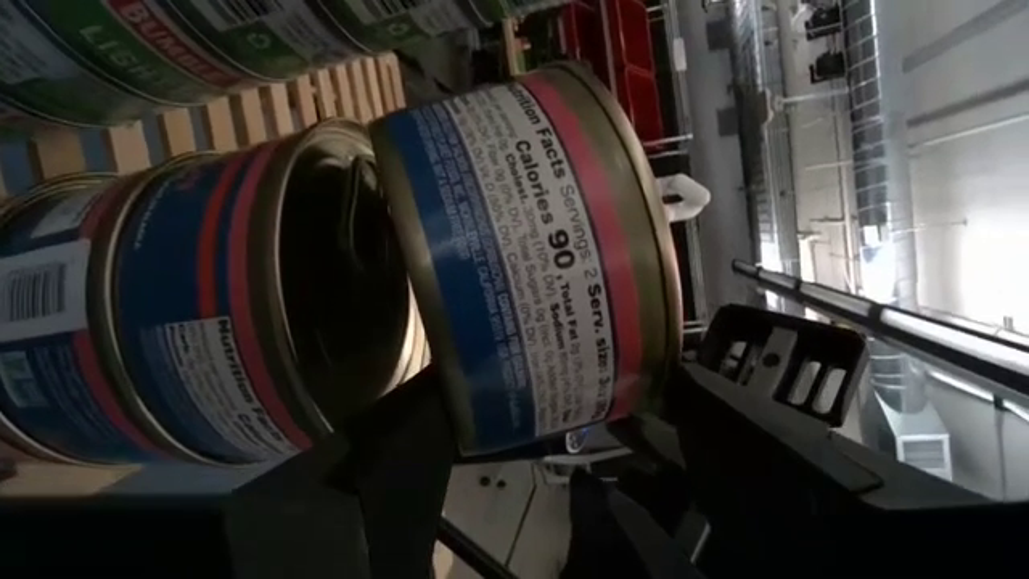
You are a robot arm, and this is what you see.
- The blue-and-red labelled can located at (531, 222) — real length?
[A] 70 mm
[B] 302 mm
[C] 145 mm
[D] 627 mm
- [A]
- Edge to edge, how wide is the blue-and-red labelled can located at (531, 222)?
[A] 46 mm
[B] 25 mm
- [A]
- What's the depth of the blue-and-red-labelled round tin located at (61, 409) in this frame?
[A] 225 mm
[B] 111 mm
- [B]
